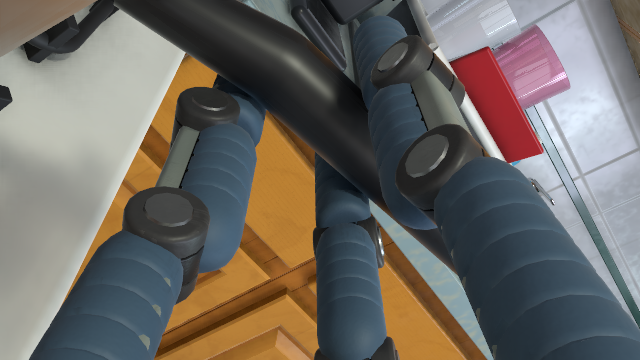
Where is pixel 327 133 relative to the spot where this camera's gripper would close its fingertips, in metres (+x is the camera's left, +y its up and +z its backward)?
(-0.001, -0.009, 0.023)

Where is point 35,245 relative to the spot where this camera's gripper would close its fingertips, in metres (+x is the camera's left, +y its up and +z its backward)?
(0.138, -0.052, -0.109)

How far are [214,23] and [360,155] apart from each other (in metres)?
0.048

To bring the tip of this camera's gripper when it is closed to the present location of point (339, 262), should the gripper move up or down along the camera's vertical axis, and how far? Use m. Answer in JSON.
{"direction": "down", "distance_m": 0.040}

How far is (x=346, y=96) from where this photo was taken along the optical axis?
141 millimetres

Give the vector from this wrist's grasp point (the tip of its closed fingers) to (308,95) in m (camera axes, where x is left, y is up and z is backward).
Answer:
(0.003, 0.000, 0.029)

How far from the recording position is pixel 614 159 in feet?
4.758

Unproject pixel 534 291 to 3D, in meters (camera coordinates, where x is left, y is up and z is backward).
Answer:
(-0.024, -0.013, -0.064)

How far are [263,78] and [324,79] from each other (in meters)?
0.015

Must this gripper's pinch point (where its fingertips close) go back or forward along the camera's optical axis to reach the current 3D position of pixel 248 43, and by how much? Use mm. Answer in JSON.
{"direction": "back", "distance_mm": 35}

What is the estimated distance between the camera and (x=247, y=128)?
14.1cm

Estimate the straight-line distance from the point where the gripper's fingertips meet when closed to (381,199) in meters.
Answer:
0.032

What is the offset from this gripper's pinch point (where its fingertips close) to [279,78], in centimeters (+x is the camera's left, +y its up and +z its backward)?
(1.0, 0.4, 3.1)

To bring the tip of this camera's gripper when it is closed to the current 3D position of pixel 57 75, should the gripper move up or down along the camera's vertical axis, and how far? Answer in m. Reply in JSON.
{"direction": "up", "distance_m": 0.044}

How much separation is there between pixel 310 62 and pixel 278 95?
1.1cm

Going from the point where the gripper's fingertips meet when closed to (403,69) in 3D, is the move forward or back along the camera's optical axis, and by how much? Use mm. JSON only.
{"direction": "back", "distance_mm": 43}

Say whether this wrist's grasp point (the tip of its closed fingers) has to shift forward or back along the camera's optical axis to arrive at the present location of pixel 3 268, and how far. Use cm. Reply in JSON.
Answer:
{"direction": "forward", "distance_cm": 8.8}

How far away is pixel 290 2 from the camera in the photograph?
735 millimetres

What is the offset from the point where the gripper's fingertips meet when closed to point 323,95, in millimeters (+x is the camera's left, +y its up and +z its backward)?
(0, 0, 28)

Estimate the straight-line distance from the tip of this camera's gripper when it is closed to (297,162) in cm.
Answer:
56.8
